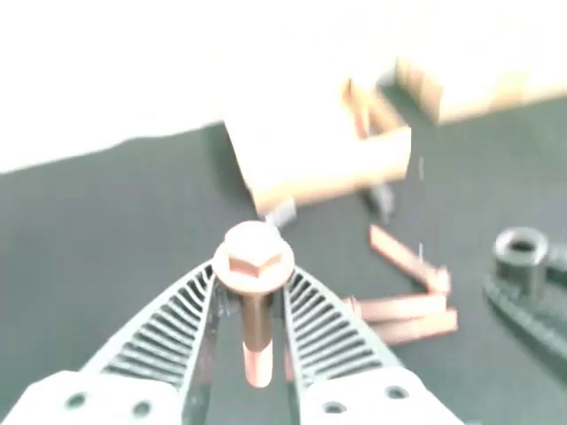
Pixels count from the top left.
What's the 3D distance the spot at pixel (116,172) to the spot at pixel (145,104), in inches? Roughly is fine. Looks like 4 inches.
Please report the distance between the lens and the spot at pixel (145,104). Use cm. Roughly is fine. Somewhere near 46 centimetres.
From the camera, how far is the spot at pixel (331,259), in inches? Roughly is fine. It's 13 inches away.
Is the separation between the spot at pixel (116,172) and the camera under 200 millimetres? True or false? False.
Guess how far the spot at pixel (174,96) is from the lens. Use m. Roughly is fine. 0.46 metres or so.
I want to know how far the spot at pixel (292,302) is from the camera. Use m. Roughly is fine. 0.11 metres, roughly.
